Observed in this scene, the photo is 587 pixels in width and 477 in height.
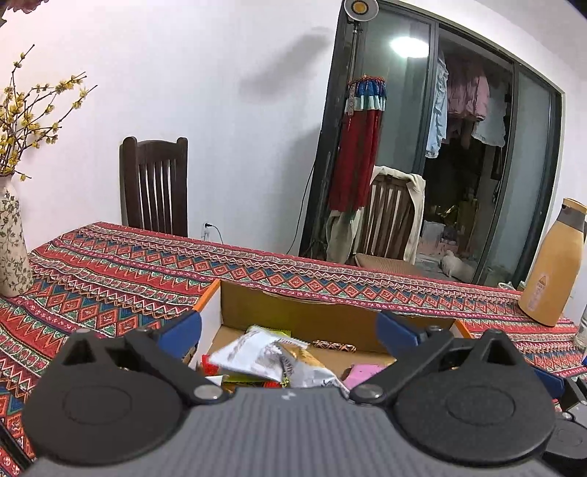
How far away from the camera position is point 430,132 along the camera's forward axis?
2.027 meters

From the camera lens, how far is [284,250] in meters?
1.990

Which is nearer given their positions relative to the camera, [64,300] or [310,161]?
[64,300]

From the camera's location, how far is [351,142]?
134.0 cm

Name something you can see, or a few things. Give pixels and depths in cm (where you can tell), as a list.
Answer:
- flower vase [11, 239]
- orange cardboard box [293, 312]: 33.0 cm
- silver packet [264, 358]: 20.2 cm
- tan thermos [552, 264]

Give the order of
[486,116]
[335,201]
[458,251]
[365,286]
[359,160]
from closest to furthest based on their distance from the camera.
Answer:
1. [365,286]
2. [359,160]
3. [335,201]
4. [486,116]
5. [458,251]

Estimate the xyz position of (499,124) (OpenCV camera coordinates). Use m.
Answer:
(2.201, -1.261, 2.033)

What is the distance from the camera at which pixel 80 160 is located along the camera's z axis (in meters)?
0.500

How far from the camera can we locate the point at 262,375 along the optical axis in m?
0.187

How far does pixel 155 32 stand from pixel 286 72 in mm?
1144

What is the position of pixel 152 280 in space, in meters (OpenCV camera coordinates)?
(-0.230, 0.060, 0.419)

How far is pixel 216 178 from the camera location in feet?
5.178

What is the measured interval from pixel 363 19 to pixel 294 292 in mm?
1460

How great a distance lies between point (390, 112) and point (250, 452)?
6.965ft

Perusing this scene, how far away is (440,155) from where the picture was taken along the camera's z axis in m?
3.054

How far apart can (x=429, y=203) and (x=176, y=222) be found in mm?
3309

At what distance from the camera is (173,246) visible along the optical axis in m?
0.561

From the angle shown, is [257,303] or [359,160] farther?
[359,160]
